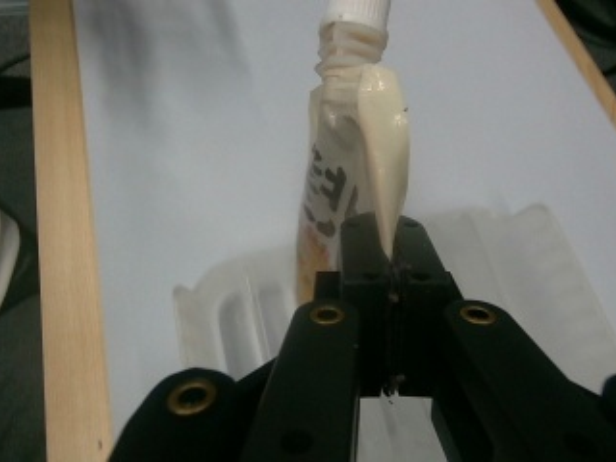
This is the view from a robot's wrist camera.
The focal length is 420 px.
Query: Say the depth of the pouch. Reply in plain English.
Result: Relative to the camera, the pouch sits at a depth of 11.2 cm.
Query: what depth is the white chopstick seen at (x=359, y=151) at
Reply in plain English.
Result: I can't spot any white chopstick.
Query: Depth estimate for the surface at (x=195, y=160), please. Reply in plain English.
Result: From the look of it, the surface at (x=195, y=160) is 36.0 cm from the camera.
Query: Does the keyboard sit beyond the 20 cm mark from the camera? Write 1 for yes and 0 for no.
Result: I don't see a keyboard.
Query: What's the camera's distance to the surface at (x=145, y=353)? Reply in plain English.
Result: The depth of the surface at (x=145, y=353) is 29.8 cm.
